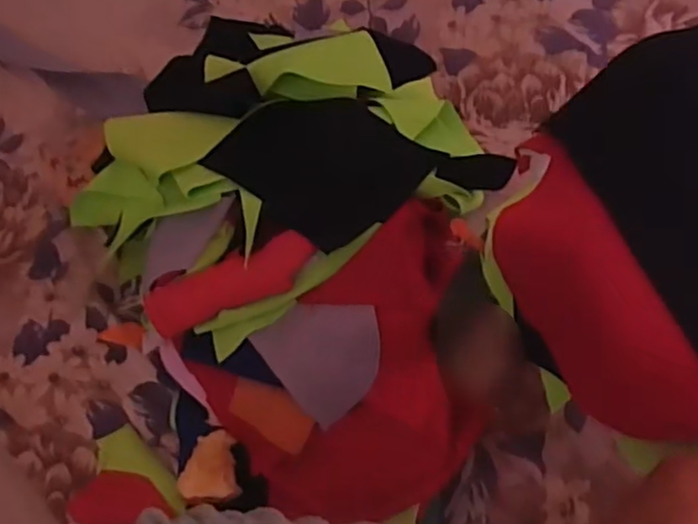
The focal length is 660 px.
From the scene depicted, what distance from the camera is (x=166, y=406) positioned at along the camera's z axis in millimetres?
583

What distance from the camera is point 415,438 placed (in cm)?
51.4

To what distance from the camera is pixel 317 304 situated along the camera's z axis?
1.772 ft

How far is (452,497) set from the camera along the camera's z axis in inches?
21.87

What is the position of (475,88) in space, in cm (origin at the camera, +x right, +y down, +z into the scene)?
(13.0, -17.7, 68.0)

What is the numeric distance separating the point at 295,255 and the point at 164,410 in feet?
0.607

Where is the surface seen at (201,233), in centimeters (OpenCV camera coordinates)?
(-12.4, -2.4, 55.6)

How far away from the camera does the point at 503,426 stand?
567 millimetres

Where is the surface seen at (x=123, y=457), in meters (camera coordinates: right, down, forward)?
(-0.193, 0.167, 0.566)

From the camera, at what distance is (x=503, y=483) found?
555 millimetres

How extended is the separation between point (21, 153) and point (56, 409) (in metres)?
0.265

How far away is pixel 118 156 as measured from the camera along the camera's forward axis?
61.8 centimetres

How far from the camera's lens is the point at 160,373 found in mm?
584

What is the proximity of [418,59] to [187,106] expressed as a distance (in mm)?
241

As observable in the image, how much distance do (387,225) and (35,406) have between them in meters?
0.353

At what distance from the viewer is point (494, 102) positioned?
67.3 centimetres
